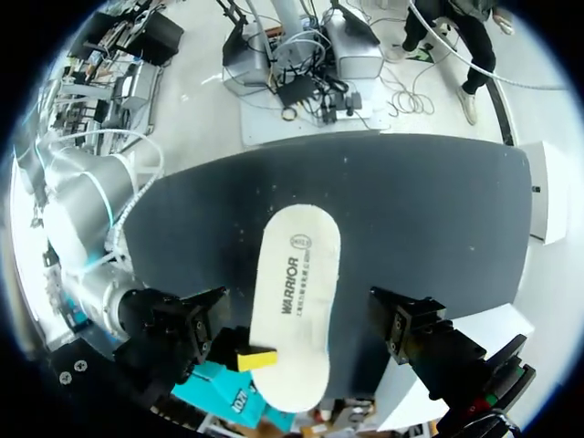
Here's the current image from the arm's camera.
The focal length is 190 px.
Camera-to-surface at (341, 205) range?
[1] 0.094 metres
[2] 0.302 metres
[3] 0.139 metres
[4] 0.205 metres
[2] 0.302 metres
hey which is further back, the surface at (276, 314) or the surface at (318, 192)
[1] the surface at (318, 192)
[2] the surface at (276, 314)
[1] the surface at (318, 192)
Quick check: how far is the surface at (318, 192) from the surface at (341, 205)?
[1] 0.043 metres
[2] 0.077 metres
[1] 0.043 metres
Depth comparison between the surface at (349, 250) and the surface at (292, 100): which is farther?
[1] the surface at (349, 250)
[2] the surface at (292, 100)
[2] the surface at (292, 100)
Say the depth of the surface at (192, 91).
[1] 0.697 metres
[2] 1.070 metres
[2] 1.070 metres
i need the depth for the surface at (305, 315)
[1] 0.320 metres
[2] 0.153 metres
[2] 0.153 metres
